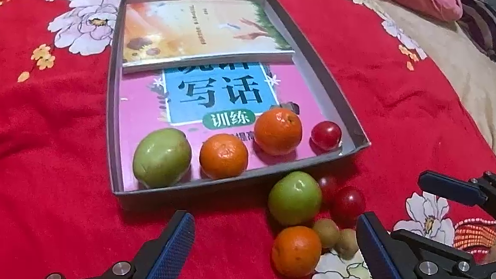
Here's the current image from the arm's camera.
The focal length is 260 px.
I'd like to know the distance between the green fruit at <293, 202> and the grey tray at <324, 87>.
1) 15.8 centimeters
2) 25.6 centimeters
1
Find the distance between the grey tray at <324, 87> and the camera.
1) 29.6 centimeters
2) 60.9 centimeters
1
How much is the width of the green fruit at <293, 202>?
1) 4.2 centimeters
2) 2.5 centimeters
1
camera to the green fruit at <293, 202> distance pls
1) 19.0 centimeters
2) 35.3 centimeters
1
